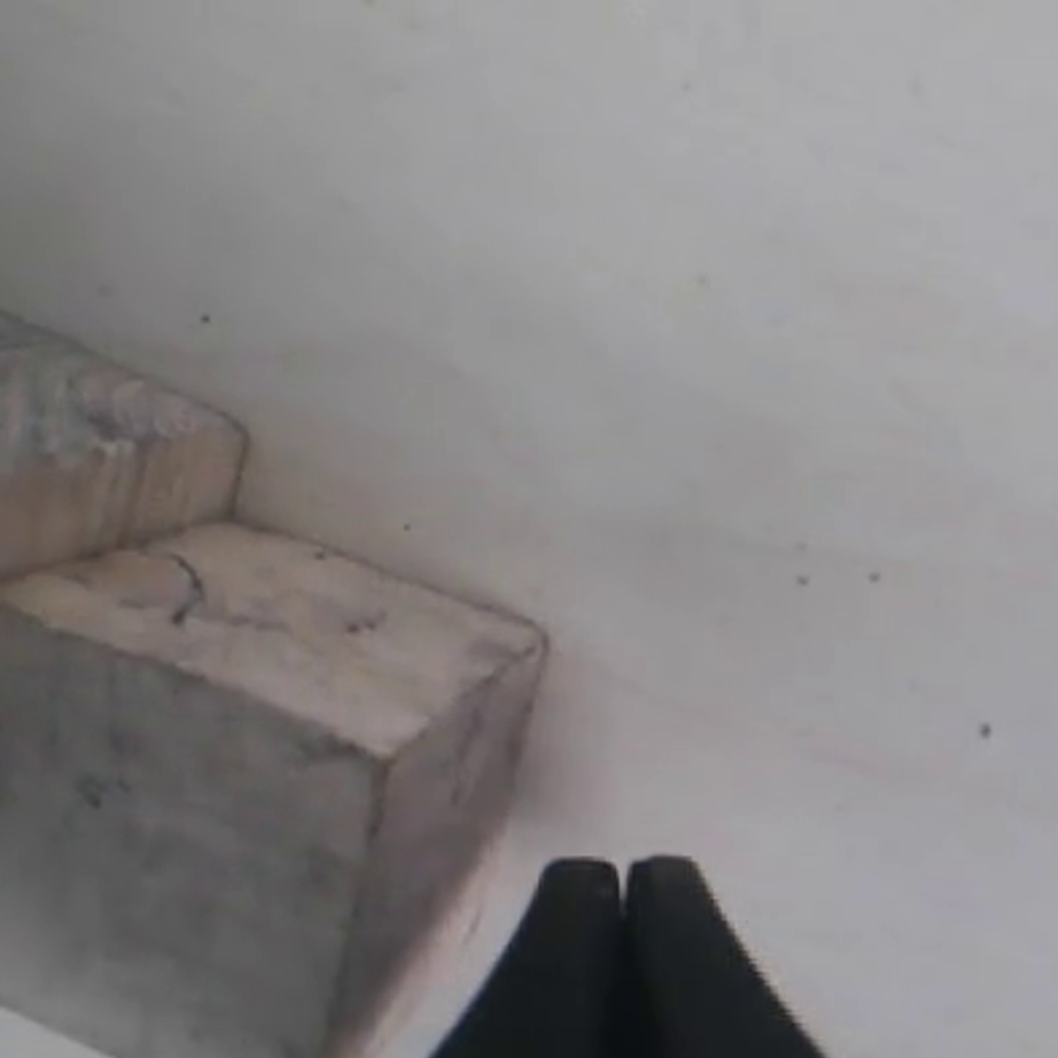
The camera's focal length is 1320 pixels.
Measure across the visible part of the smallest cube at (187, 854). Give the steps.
Actual size ≈ 5.1 cm
Edge pixels: (116, 1056), (299, 544)
Size in pixels = √((299 − 116)² + (1056 − 544)²) = 544 px
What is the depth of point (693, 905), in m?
0.10
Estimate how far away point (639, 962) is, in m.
0.10
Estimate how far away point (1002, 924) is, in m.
0.13
